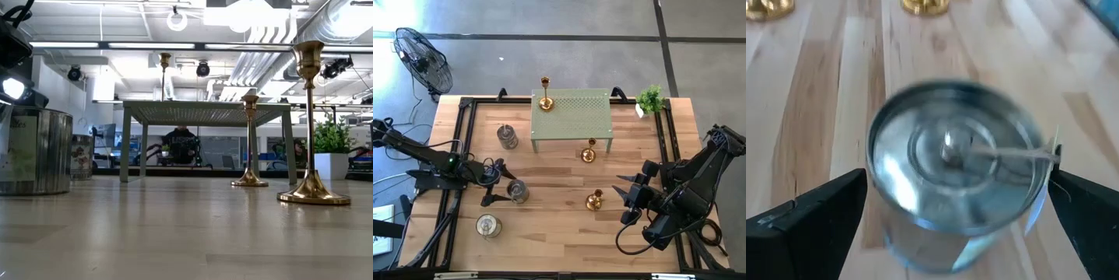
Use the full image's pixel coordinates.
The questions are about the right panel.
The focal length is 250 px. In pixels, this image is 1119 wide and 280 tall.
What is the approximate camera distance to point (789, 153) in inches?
7.79

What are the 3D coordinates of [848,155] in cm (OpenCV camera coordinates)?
(-6.7, 1.2, 20.2)

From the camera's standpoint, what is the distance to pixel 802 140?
20.6 cm

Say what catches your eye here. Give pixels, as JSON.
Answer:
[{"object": "wick", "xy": [1016, 153]}]

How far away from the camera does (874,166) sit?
0.317 ft

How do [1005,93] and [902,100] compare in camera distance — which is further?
[1005,93]

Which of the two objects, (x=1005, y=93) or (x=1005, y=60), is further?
(x=1005, y=60)

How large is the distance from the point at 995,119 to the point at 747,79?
0.25m

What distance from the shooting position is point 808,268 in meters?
0.07

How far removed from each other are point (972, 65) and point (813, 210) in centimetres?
24.9

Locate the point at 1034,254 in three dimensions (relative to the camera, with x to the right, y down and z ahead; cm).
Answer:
(6.9, 7.7, 16.7)

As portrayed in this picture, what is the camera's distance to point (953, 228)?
8.8 centimetres

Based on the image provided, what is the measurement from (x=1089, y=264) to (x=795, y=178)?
0.19 m

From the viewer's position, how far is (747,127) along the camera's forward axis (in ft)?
0.69

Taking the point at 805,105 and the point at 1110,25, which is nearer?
the point at 805,105

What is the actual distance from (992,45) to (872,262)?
27.1 centimetres

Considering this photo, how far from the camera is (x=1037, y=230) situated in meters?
0.18

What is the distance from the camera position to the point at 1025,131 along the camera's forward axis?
0.353ft
